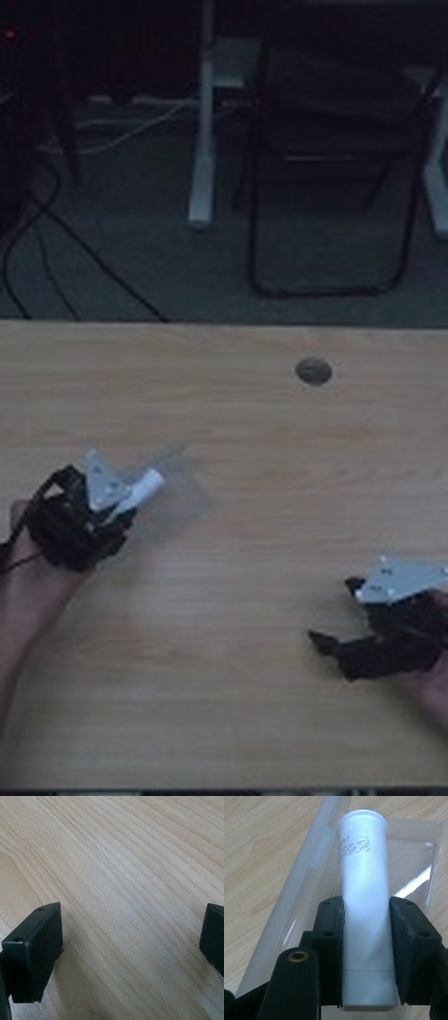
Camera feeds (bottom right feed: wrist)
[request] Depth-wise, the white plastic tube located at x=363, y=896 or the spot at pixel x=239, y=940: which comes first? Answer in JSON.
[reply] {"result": "white plastic tube located at x=363, y=896"}
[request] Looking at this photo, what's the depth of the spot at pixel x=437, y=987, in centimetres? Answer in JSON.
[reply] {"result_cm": 7.2}
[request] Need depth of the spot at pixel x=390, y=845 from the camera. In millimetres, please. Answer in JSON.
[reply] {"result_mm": 191}
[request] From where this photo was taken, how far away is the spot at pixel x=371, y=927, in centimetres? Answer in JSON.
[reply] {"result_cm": 9.4}
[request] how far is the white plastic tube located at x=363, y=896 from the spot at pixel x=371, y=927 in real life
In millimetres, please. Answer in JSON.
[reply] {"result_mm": 13}
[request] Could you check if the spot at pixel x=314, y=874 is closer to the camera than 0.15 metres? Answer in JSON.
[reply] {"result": true}
